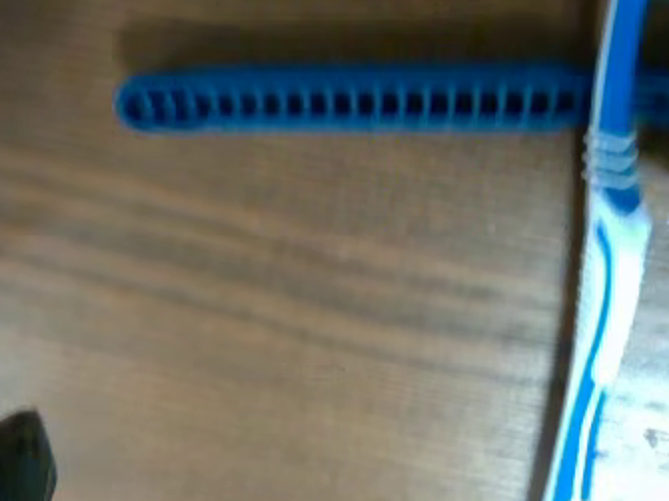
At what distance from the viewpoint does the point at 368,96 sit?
0.410ft

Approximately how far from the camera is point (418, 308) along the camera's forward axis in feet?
0.46

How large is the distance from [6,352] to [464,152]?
0.406 feet

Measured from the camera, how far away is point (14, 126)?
0.14 m

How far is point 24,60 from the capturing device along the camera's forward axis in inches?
5.41

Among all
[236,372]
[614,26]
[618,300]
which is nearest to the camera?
[614,26]

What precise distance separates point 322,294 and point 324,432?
0.04m

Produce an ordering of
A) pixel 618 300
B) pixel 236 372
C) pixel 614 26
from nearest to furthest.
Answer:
1. pixel 614 26
2. pixel 618 300
3. pixel 236 372

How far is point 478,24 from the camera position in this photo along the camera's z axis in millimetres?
117

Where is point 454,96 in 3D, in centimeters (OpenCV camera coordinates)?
(2.3, -2.9, 12.0)

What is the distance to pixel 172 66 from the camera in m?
0.13

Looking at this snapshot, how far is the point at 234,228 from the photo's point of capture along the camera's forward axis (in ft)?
0.47

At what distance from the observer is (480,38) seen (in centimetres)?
11.8

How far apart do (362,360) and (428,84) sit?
6.4 cm

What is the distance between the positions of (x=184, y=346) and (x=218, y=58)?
6.8 centimetres

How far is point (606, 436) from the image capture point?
0.14 metres

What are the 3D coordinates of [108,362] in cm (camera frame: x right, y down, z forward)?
(-5.5, 2.7, 16.3)

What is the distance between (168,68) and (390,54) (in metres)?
0.05

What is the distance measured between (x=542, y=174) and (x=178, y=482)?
0.393ft

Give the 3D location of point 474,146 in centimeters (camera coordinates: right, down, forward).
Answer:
(2.8, -2.1, 12.6)

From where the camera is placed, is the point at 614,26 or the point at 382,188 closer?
the point at 614,26

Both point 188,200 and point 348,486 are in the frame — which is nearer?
point 188,200

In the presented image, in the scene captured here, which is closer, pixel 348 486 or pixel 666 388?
pixel 666 388
